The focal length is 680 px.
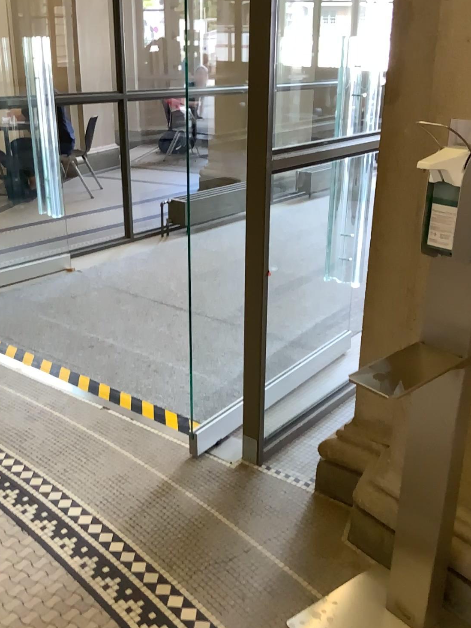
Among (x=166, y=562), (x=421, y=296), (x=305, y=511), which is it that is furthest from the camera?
(x=305, y=511)

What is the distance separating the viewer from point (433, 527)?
1.77m

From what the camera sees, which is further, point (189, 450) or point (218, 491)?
point (189, 450)

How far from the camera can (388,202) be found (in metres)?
2.07

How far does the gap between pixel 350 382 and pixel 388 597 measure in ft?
4.81

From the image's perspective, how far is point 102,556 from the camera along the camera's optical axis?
2142 mm

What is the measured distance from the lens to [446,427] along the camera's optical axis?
1.65 meters

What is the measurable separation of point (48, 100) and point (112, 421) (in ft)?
8.35

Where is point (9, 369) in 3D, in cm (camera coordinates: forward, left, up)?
(340, 112, -28)

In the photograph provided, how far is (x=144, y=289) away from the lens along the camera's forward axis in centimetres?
448

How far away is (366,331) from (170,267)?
2744 mm

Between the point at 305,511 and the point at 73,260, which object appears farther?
the point at 73,260

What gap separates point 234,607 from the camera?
6.40 ft

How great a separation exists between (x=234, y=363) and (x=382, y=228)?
1478mm

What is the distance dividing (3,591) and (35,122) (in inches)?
132

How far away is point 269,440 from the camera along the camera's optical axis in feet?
9.12

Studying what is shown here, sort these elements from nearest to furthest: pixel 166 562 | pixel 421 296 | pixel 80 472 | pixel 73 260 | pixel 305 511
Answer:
pixel 421 296
pixel 166 562
pixel 305 511
pixel 80 472
pixel 73 260

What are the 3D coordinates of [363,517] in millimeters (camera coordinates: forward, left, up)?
(2264, -425, -678)

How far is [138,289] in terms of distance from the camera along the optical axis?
448 centimetres

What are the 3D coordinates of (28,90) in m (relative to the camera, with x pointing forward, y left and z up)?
(4.49, 1.34, 1.45)

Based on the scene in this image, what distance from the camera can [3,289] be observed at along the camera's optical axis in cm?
446

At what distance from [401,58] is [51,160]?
319 cm
